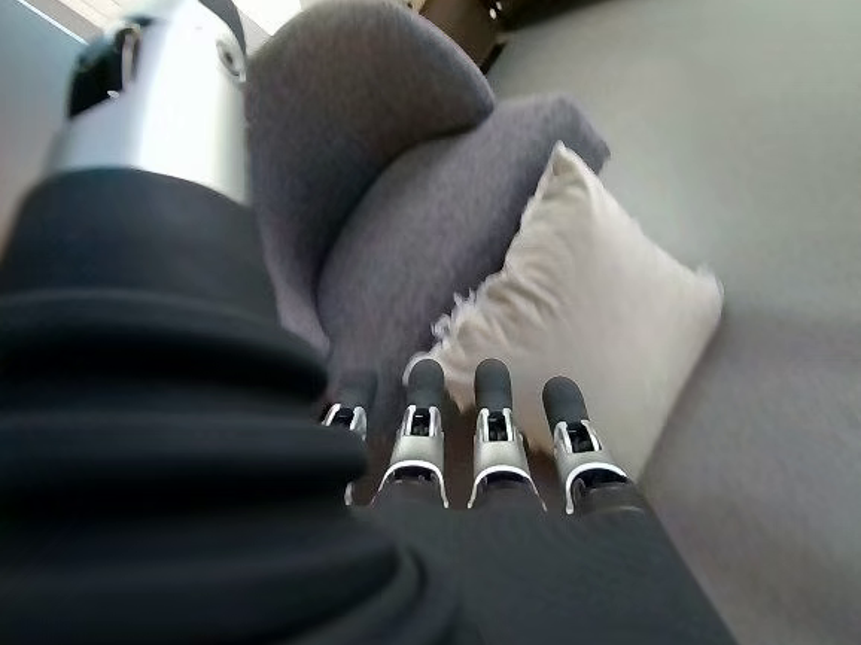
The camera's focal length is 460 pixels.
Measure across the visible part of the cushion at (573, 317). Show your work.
Actual size: about 33.5 cm
Endpoints: (502, 269), (679, 389)
Size in the image = sqrt((679 - 502)^2 + (389 - 269)^2) = 214 px
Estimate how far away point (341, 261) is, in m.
1.062
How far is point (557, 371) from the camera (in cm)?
64.3
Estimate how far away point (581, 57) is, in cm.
159.6
